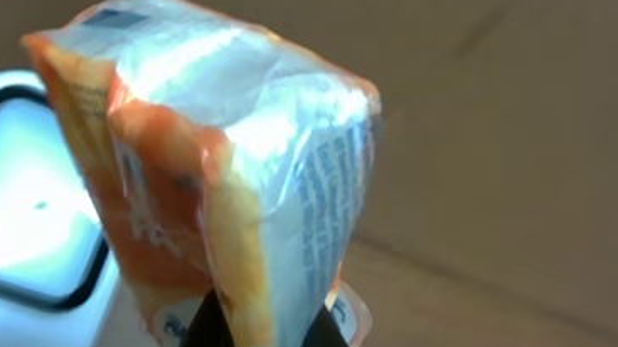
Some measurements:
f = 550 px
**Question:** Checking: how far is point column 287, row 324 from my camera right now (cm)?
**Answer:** 8.1 centimeters, roughly.

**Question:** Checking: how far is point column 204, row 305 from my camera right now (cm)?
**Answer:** 8.8 centimeters, roughly.

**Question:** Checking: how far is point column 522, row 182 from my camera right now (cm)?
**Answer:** 32.1 centimeters, roughly.

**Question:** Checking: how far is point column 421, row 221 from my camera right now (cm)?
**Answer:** 36.7 centimeters, roughly.

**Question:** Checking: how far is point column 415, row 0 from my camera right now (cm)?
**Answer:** 22.7 centimeters, roughly.

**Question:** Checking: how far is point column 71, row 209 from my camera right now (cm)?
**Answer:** 22.8 centimeters, roughly.

